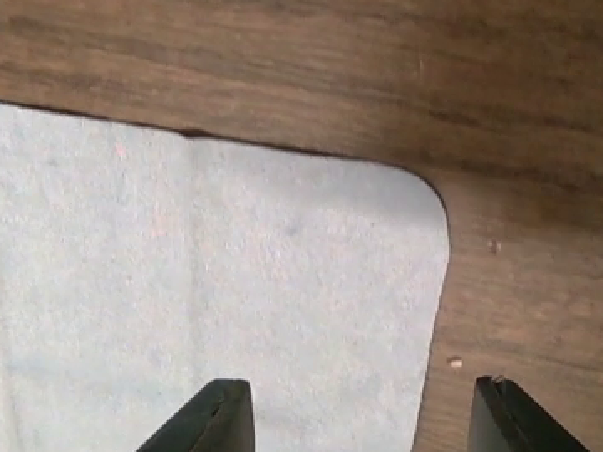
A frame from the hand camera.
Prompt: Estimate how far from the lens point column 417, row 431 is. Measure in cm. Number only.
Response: 14.4

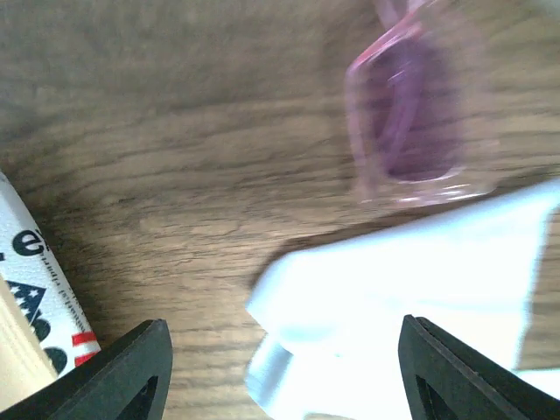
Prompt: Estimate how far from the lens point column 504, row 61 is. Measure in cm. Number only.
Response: 14.2

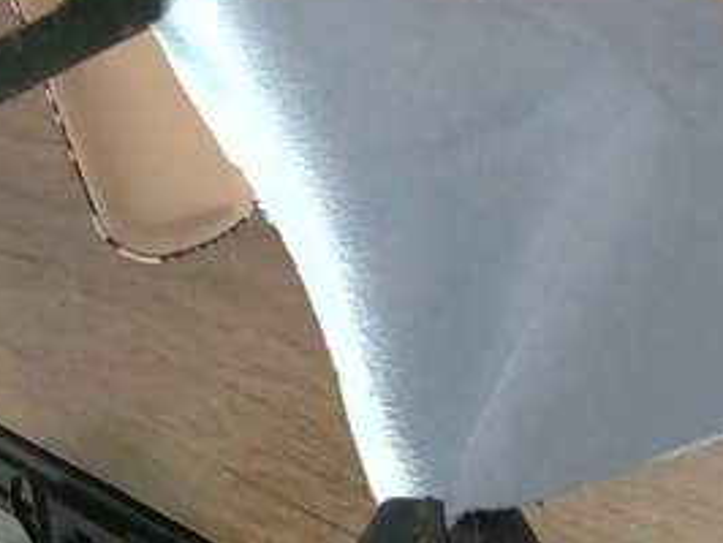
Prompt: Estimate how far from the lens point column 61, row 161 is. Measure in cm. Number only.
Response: 48.4

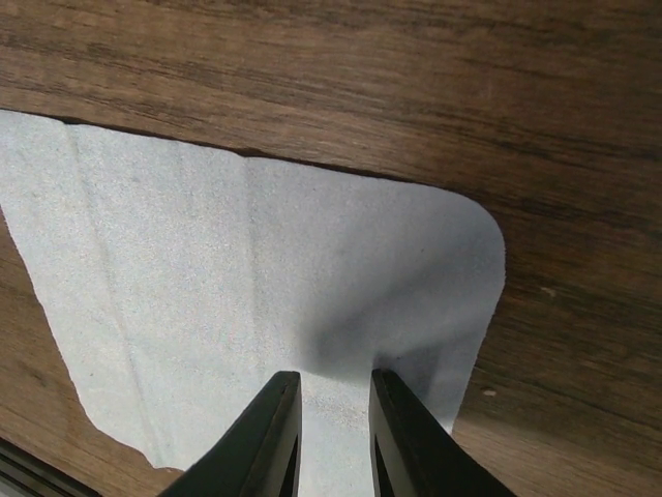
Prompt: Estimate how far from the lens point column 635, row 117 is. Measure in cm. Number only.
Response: 5.4

